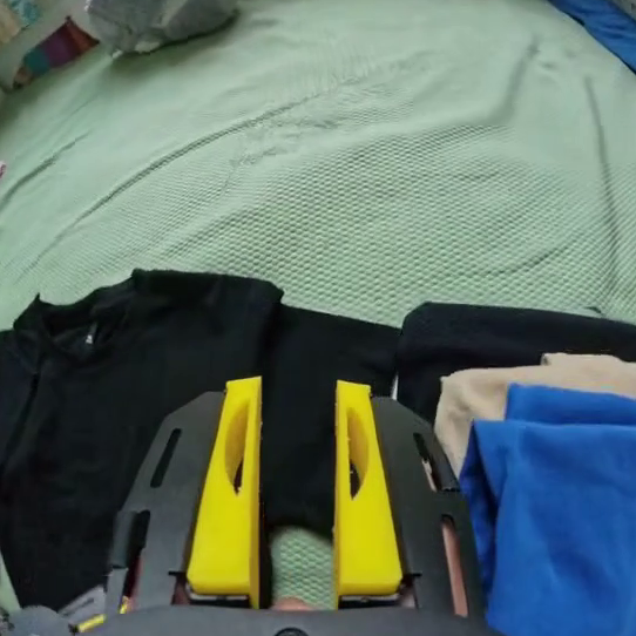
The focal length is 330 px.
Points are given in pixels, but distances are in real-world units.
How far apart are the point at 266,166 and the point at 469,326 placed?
0.901ft

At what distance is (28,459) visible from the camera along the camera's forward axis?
25.4 centimetres

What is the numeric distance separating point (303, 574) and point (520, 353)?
21.5cm

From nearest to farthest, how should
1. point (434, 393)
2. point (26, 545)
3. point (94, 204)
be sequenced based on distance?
point (434, 393)
point (26, 545)
point (94, 204)

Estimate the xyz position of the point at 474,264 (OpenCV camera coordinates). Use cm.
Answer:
(12.8, -4.8, 25.7)

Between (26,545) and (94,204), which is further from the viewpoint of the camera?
(94,204)

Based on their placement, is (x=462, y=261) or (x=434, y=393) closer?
(x=434, y=393)

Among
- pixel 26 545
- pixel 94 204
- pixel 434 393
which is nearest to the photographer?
pixel 434 393

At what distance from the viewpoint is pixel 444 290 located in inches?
9.93

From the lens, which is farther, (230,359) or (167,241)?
(167,241)

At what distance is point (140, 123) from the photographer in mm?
444

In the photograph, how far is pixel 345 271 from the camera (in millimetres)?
275

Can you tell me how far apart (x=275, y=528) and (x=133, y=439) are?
15.5 centimetres

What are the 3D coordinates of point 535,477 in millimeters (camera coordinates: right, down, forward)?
(70, 46, 82)

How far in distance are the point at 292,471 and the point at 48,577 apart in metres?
0.35

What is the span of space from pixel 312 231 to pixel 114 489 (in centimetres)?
30.4

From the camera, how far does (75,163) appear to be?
444mm

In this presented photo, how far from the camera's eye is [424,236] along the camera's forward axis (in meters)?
0.27

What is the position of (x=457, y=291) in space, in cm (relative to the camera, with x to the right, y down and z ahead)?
(11.0, -2.4, 25.0)

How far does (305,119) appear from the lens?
37.1 cm

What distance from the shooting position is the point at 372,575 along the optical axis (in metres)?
0.05

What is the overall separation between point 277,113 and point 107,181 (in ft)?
0.81

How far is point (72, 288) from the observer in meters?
0.33
